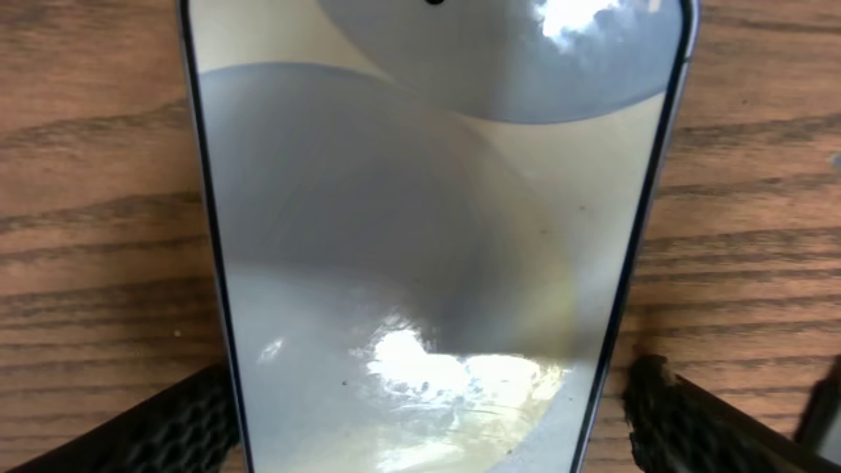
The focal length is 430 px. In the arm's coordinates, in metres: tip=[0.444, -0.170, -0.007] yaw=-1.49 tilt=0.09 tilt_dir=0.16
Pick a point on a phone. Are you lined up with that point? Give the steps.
Phone: pixel (434, 132)
Where the gripper would land: (417, 388)
Offset right in the image ~ 0.003 m
Offset up in the image ~ 0.057 m
Image right, in the arm's axes = (cos(yaw), sin(yaw)) = (cos(-1.49), sin(-1.49)) = (0.081, -0.997)
Image up, in the arm's axes = (-sin(yaw), cos(yaw)) = (0.997, 0.081)
Move = offset right * image right + offset up * image up = 0.003 * (0.081, -0.997) + 0.057 * (0.997, 0.081) = (0.057, 0.002) m
Goal = tip + move = (0.444, -0.170) + (0.057, 0.002) = (0.501, -0.168) m
Distance to move = sqrt(0.057**2 + 0.002**2) = 0.057 m
Lined up (within 0.02 m)? 0.057 >= 0.02, so no
